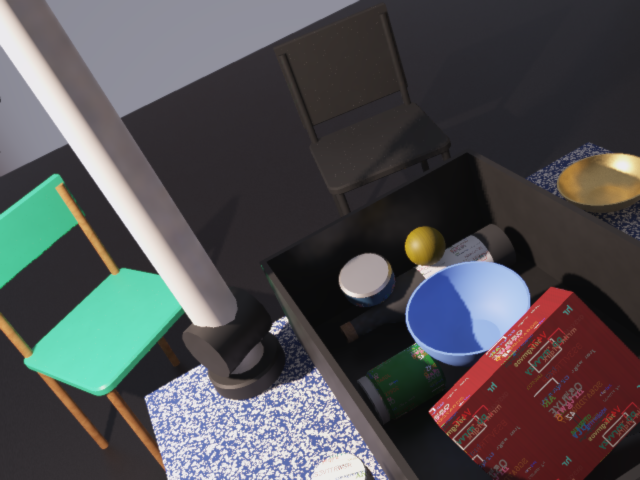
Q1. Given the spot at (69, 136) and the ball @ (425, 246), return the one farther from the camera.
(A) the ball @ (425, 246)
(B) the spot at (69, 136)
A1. A

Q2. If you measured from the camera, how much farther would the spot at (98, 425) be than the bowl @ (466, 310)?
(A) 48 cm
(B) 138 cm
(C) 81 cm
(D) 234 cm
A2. B

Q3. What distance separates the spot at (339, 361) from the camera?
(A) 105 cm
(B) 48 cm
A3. A

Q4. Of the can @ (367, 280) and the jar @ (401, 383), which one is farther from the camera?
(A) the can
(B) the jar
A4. A

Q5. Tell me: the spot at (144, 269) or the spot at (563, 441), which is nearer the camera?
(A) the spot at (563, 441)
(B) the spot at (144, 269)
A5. A

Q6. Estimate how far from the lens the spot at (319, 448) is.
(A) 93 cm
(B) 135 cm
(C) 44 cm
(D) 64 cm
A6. A

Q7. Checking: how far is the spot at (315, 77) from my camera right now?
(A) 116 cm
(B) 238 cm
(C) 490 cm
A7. B

